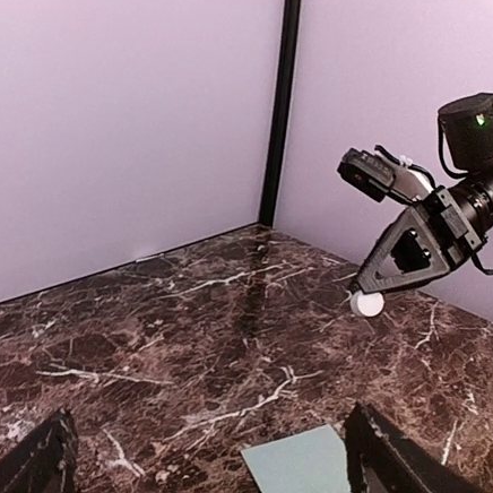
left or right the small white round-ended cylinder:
right
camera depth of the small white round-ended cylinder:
29.0 cm
